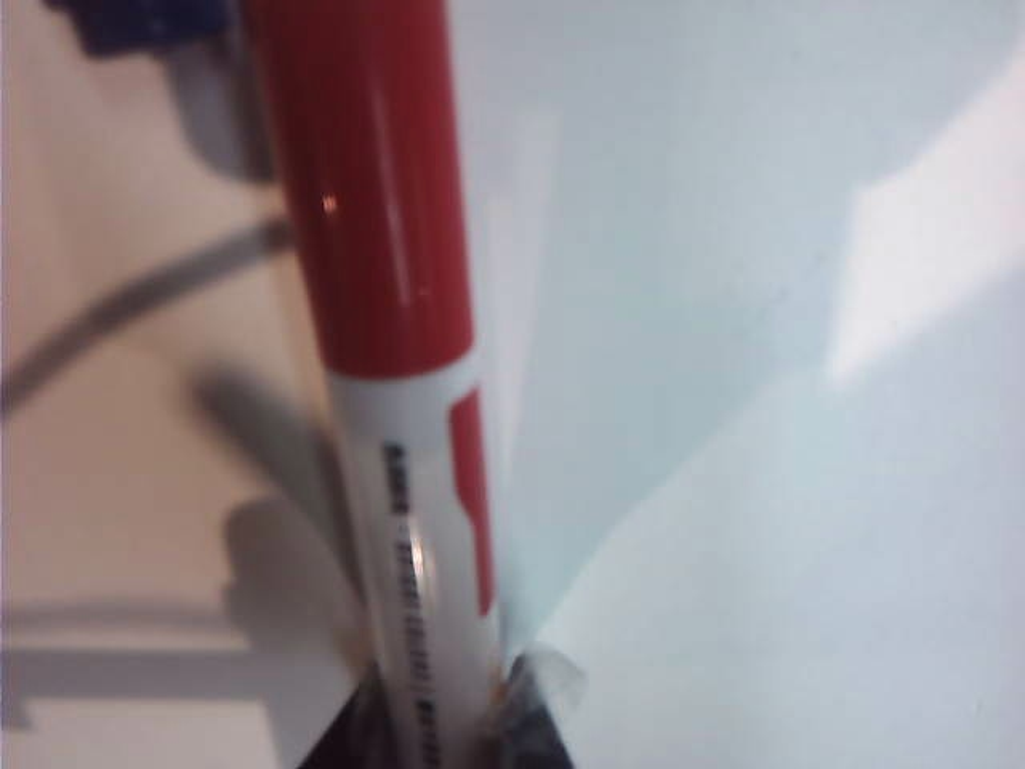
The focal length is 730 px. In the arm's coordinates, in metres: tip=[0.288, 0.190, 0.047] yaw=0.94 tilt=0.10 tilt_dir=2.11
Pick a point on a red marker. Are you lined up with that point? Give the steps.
Red marker: pixel (357, 80)
Spot straight below the gripper: (453, 665)
Offset right in the picture ≈ -0.006 m
Offset up in the picture ≈ 0.071 m
Picture right, in the arm's axes = (cos(yaw), sin(yaw)) = (cos(0.94), sin(0.94)) = (0.590, 0.808)
Picture up, in the arm's axes = (-sin(yaw), cos(yaw)) = (-0.808, 0.590)
Move = offset right × picture right + offset up × picture up = -0.006 × (0.590, 0.808) + 0.071 × (-0.808, 0.590) = (-0.061, 0.037) m
New position = tip + move = (0.288, 0.190) + (-0.061, 0.037) = (0.227, 0.227) m
Distance to move = √((-0.061)² + 0.037²) = 0.071 m
Lined up (within 0.02 m)? 0.071 ≥ 0.02, so no
